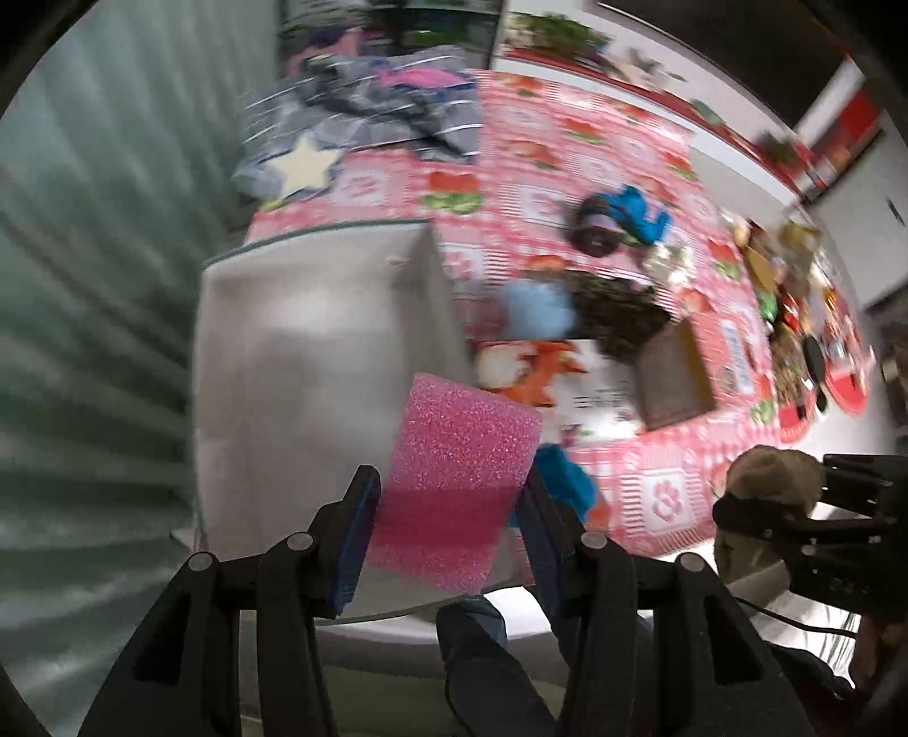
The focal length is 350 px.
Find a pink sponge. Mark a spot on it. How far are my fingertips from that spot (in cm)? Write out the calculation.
Where the fingertips would meet: pixel (446, 476), depth ≈ 13.1 cm
Pink sponge: pixel (454, 476), depth ≈ 11.6 cm
Forward = object depth − fingertip depth = 11.6 − 13.1 = -1.5 cm
Right of the fingertips ≈ 0.3 cm
Down from the fingertips ≈ -0.4 cm
Total distance = √(forward² + right² + down²) = √((-1.5)² + 0.3² + (-0.4)²) = 1.6 cm
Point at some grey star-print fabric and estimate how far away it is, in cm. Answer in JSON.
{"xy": [352, 131], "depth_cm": 36.1}
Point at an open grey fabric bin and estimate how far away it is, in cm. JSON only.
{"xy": [306, 363], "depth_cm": 31.3}
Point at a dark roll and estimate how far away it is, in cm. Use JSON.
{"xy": [595, 228], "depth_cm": 35.7}
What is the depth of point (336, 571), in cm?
6.9
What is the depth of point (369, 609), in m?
0.182
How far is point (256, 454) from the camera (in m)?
0.283
